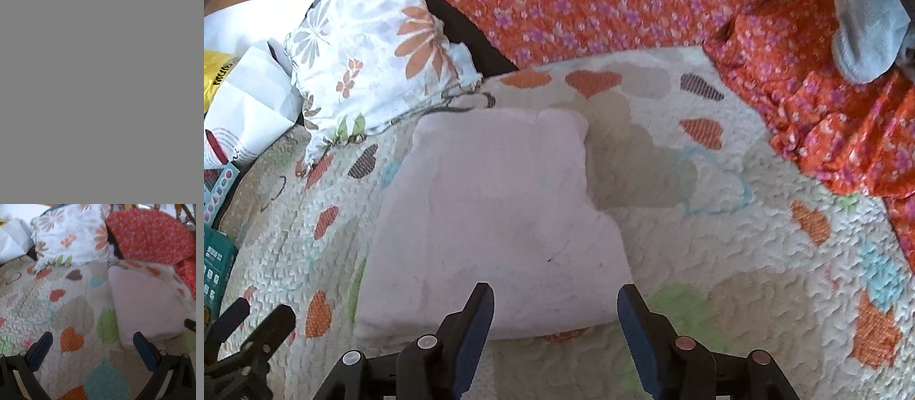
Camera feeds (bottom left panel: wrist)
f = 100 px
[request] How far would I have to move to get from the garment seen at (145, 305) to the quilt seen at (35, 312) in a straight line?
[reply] 12.0 in
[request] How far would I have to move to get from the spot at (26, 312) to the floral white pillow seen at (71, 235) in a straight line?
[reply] 15.4 in
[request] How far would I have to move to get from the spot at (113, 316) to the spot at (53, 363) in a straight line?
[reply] 7.1 in
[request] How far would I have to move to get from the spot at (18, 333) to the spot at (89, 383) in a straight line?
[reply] 8.7 in
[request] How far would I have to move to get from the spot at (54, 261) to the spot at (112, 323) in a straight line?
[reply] 15.8 in
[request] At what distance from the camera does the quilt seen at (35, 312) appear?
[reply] 9.6 in
